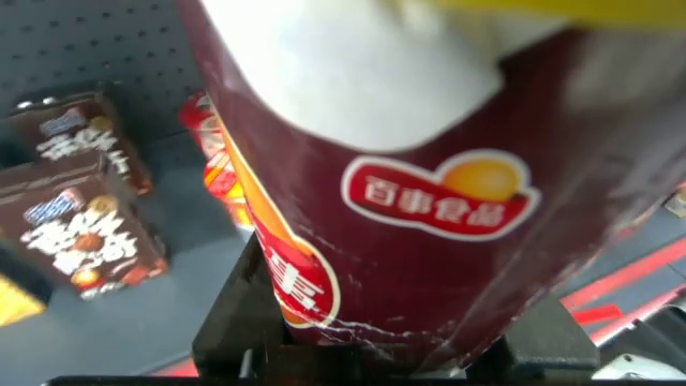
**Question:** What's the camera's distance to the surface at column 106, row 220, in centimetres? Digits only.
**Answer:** 31.4

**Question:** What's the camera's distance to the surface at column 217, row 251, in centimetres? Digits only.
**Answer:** 41.0

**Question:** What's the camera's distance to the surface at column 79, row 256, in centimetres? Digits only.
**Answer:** 32.7

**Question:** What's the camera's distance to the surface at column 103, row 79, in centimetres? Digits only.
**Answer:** 40.8

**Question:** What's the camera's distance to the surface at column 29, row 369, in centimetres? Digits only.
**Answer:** 32.7

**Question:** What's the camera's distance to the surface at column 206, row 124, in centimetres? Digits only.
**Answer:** 41.0

